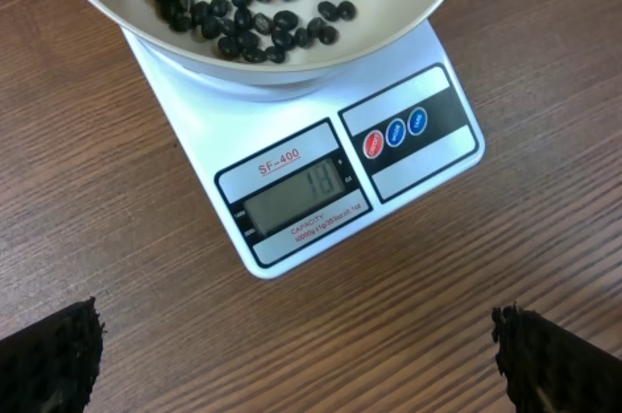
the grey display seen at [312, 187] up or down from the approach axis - down
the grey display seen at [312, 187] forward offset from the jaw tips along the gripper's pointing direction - 13.0 cm
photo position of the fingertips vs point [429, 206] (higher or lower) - lower
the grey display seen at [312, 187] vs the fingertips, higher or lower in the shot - higher
